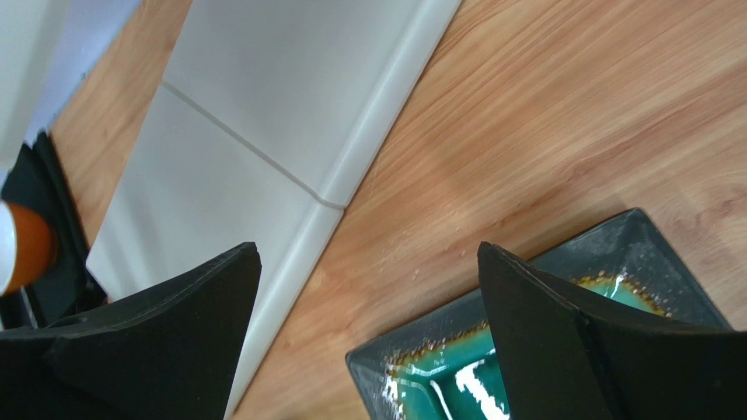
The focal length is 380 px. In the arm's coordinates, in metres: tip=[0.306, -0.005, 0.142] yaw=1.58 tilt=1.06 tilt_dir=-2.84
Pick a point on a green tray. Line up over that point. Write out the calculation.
Green tray: pixel (447, 371)
Where the gripper would land: (454, 250)
Error right in the picture ≈ -0.005 m
Error up in the picture ≈ -0.079 m
Picture right, in the arm's axes = (cos(yaw), sin(yaw)) = (cos(1.58), sin(1.58)) = (-0.009, 1.000)
Picture up, in the arm's axes = (-sin(yaw), cos(yaw)) = (-1.000, -0.009)
Move = error right × picture right + error up × picture up = -0.005 × (-0.009, 1.000) + (-0.079) × (-1.000, -0.009) = (0.079, -0.004) m
Target = tip + move = (0.306, -0.005) + (0.079, -0.004) = (0.385, -0.009) m
Length of the move = √(0.079² + (-0.004)²) = 0.079 m
Lined up to begin with (within 0.02 m)? 0.079 ≥ 0.02, so no
